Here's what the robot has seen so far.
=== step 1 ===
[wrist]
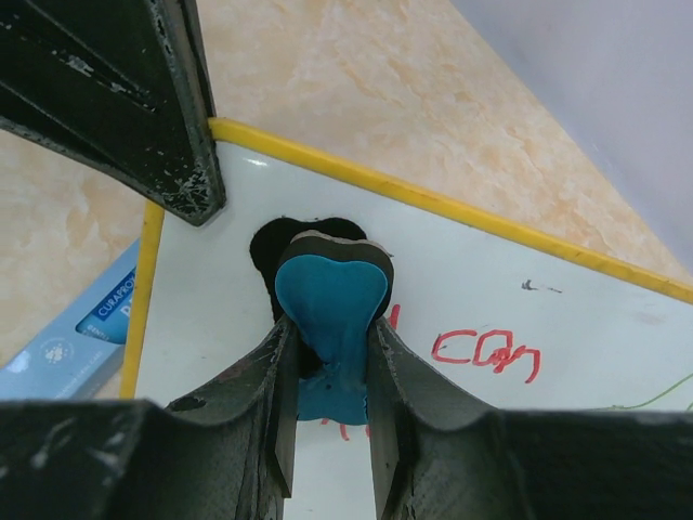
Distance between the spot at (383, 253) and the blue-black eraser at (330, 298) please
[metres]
0.021 metres
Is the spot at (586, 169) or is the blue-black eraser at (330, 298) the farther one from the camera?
the spot at (586, 169)
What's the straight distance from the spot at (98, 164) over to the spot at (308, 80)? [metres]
0.303 metres
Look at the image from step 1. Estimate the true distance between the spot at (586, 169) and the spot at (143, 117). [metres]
0.467 metres
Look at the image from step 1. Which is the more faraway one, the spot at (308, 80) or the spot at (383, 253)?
the spot at (308, 80)
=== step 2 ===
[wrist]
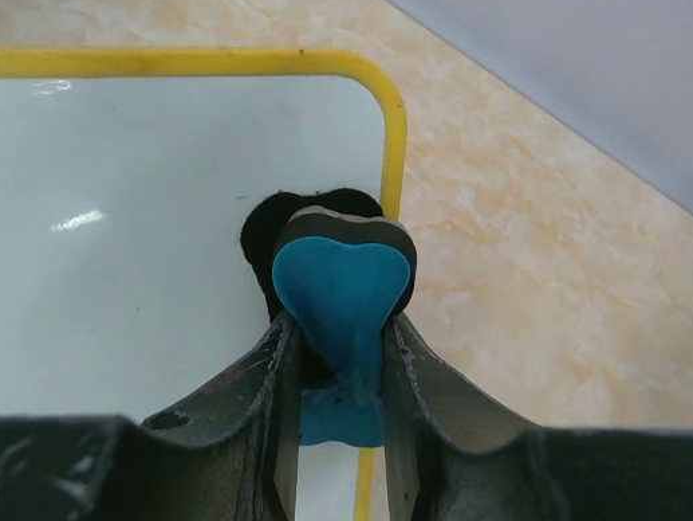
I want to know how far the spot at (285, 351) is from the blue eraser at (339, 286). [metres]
0.020 metres
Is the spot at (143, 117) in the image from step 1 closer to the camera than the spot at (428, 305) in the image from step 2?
yes
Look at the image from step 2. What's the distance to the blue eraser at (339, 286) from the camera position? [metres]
0.122 metres
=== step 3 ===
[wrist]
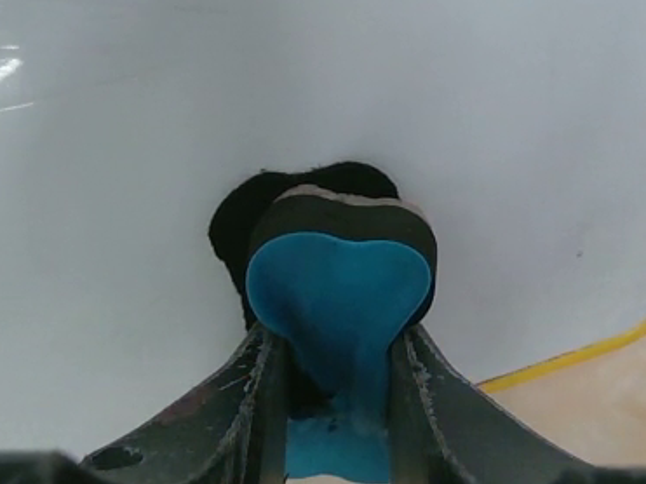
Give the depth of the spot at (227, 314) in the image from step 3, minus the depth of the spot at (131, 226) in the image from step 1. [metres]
-0.139 metres
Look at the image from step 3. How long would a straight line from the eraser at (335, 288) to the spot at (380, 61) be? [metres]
0.043 metres
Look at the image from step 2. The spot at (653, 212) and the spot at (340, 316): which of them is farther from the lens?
the spot at (653, 212)
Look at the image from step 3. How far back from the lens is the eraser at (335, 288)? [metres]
0.121 metres
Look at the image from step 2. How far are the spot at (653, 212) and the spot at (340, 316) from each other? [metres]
0.323 metres
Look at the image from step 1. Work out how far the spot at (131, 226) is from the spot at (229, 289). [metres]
0.176 metres
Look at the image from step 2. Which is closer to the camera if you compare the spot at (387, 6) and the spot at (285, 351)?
the spot at (285, 351)
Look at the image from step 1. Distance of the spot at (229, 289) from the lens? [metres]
0.152 metres
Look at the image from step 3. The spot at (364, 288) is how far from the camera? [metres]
0.120 metres
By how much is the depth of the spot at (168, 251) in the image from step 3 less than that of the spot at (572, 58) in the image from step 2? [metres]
0.210 metres
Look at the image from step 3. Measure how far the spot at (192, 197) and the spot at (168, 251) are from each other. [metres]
0.013 metres
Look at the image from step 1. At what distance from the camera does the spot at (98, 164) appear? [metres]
0.114 metres
